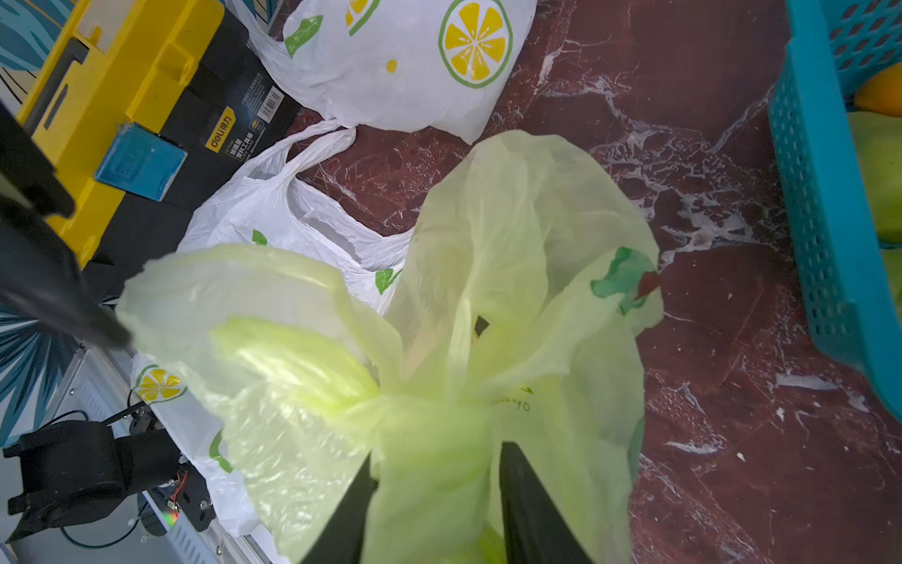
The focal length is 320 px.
For alignment with the teal basket seen at (812, 147), would you move the gripper left or right? Right
how much further forward from fingertips to the teal basket seen at (812, 147)
Use m. Around 0.116 metres
The teal basket seen at (812, 147) - up or down from the gripper axis in the wrist image? Up
